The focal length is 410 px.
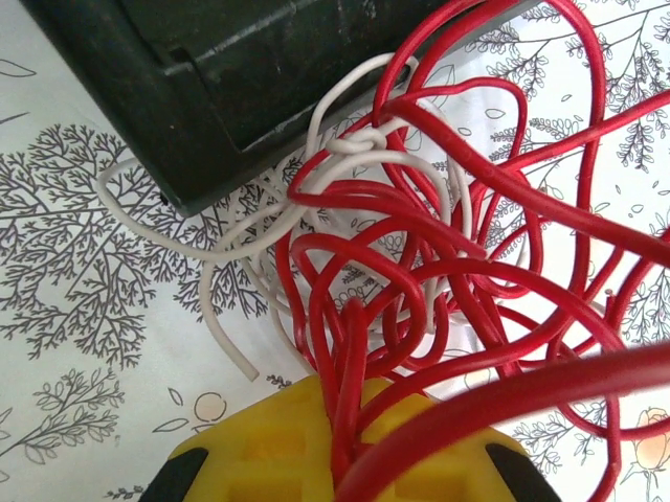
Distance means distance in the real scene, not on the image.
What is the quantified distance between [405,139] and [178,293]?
0.247 feet

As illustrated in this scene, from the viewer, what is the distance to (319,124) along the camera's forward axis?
8.3 cm

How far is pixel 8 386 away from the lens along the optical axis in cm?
9.0

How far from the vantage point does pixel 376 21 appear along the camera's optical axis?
3.19 inches

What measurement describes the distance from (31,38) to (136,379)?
0.288 feet

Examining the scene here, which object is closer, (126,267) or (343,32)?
(343,32)

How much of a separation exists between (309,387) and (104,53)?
0.071 m

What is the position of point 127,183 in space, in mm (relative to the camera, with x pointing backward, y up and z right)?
(-101, 17, -53)

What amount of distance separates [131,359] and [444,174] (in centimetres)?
9.7

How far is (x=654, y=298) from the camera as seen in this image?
135 millimetres

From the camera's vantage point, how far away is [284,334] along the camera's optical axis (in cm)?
10.5

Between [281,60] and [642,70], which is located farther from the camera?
[642,70]

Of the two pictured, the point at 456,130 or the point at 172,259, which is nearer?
the point at 172,259

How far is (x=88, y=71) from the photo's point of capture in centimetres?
6.2

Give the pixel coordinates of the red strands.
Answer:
[440, 272]

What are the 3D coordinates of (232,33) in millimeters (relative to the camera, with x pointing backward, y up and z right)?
(-69, 37, -18)

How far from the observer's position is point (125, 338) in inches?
3.80

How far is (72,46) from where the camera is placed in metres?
0.060

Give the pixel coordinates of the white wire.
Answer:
(169, 242)

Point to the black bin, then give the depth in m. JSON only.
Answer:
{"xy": [209, 84], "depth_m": 0.070}
